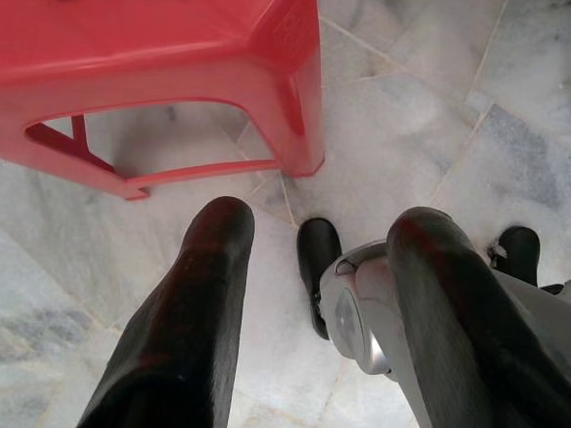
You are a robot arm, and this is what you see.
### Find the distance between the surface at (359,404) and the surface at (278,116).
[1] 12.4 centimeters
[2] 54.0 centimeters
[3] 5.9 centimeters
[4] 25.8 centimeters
[2] 54.0 centimeters

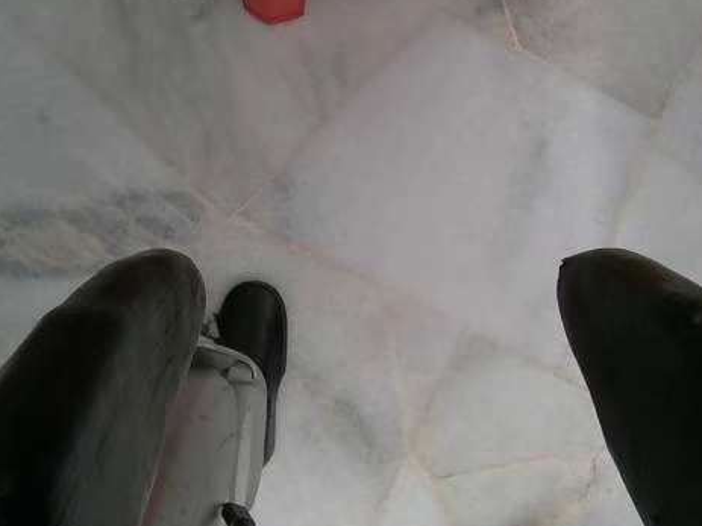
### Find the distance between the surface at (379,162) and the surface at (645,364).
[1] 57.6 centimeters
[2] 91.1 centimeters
[1] 57.6 centimeters

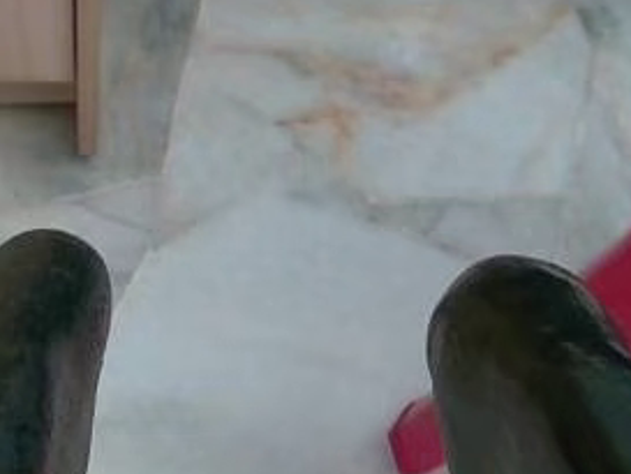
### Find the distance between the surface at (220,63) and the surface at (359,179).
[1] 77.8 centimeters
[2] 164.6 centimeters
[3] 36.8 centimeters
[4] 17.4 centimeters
[4] 17.4 centimeters

